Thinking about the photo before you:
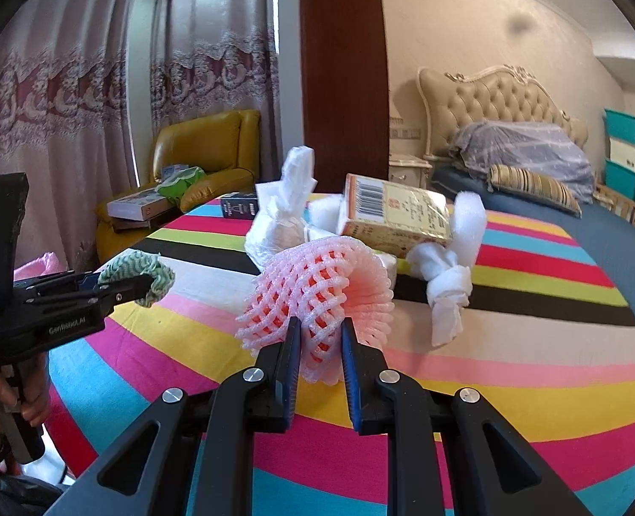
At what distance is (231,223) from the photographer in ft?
1.386

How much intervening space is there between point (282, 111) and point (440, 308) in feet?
5.410

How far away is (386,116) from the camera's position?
0.709 m

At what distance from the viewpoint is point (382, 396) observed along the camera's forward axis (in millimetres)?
71

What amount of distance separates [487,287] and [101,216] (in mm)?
1692

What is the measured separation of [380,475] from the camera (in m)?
0.101

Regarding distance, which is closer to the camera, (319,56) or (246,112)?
(319,56)

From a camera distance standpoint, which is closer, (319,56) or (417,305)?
(417,305)

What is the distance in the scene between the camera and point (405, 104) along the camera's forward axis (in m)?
1.620

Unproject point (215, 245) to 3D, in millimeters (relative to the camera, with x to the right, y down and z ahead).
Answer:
(-146, -18, 354)

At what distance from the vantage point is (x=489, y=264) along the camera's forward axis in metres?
0.268

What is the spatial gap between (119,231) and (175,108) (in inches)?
46.89

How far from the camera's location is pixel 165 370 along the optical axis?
6.57 inches

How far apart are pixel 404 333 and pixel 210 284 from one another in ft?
0.668

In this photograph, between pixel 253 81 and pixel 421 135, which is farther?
pixel 421 135

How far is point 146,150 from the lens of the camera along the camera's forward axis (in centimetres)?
156.8

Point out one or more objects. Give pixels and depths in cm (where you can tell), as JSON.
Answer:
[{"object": "cloth", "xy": [127, 265], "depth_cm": 17.8}, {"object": "knotted white wrap", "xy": [449, 275], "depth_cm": 20.2}, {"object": "pink foam net", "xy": [317, 279]}, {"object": "box", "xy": [396, 215], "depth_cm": 21.1}]

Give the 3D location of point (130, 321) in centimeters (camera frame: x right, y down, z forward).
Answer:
(-19.5, 6.4, 21.6)
